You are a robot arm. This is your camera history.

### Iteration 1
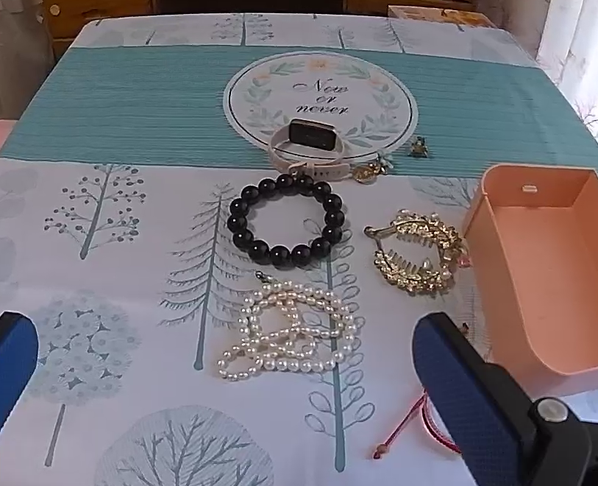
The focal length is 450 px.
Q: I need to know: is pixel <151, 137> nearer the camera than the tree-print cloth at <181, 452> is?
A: No
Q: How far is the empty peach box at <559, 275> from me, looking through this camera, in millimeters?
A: 327 mm
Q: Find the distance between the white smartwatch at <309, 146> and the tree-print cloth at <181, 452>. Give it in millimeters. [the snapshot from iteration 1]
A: 280 mm
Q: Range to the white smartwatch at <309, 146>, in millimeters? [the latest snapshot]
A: 406 mm

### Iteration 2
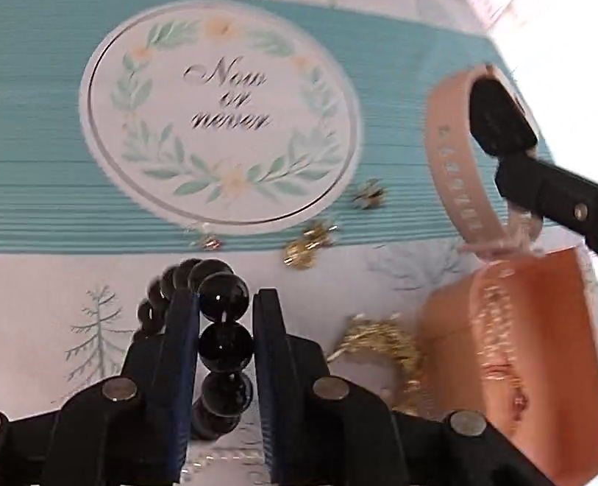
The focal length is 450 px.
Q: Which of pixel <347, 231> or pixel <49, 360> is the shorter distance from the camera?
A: Pixel <49, 360>
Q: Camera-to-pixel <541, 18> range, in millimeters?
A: 528 mm
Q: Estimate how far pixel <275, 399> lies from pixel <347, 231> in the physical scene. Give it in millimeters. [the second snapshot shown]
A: 224 mm
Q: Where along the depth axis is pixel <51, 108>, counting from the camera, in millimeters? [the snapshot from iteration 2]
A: 252 mm
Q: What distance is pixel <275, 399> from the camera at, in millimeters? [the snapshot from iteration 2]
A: 77 mm
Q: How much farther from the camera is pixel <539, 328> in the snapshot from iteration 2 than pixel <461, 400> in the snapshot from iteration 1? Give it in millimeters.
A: 229 mm
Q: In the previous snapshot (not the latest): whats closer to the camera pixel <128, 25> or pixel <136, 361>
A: Pixel <136, 361>
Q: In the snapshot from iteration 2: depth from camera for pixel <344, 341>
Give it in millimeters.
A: 266 mm
